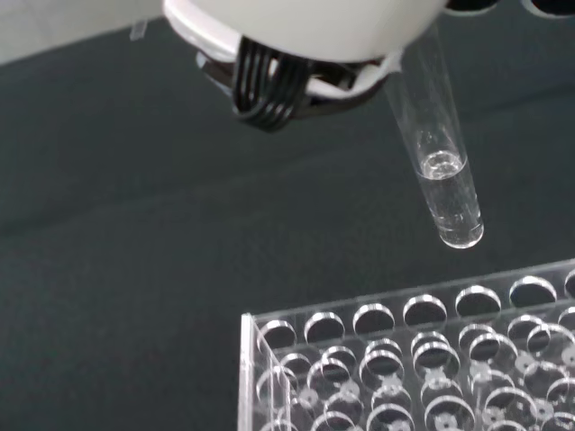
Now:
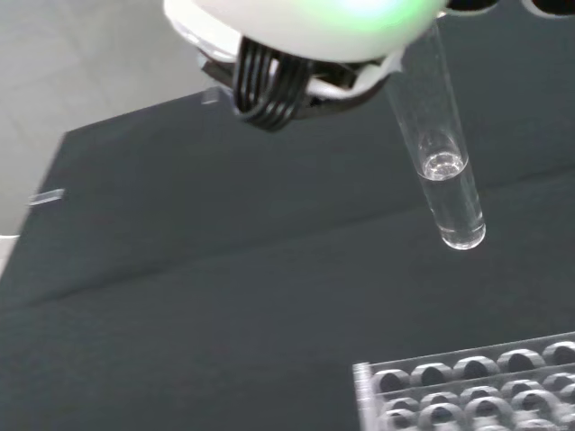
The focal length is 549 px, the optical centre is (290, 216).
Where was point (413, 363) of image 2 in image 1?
[308, 312]
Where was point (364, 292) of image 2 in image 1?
[278, 242]
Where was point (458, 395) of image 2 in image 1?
[355, 352]
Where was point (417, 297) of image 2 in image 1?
[334, 247]
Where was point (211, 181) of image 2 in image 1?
[129, 121]
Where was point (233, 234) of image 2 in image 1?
[146, 178]
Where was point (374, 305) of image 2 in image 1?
[287, 255]
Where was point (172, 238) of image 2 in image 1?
[80, 182]
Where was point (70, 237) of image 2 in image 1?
out of view
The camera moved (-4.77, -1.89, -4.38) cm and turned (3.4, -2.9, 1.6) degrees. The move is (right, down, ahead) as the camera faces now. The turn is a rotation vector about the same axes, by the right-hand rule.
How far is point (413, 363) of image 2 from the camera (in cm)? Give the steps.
Same point in image 1: (308, 312)
Lens distortion: small
Without the rotation = (308, 312) rotated by (-3.4, 2.9, -1.6) degrees = (339, 345)
Shift in x = 339 − 413 = -74 px
Pixels from centre = 339 − 290 = 49 px
Depth = (focal length × move right − pixels from centre × move ahead) ÷ shift = (549 × (-4.77) − 49 × (-4.38)) ÷ (-74) = (-2618.73 − (-214.62)) ÷ (-74) = -2404.11 ÷ (-74) = 32.5 cm
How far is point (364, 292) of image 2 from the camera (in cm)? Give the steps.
Same point in image 1: (278, 242)
Lens distortion: small
Without the rotation = (278, 242) rotated by (-3.4, 2.9, -1.6) degrees = (307, 275)
Shift in x = 307 − 364 = -57 px
Pixels from centre = 307 − 290 = 17 px
Depth = (focal length × move right − pixels from centre × move ahead) ÷ shift = (549 × (-4.77) − 17 × (-4.38)) ÷ (-57) = (-2618.73 − (-74.46)) ÷ (-57) = -2544.27 ÷ (-57) = 44.6 cm
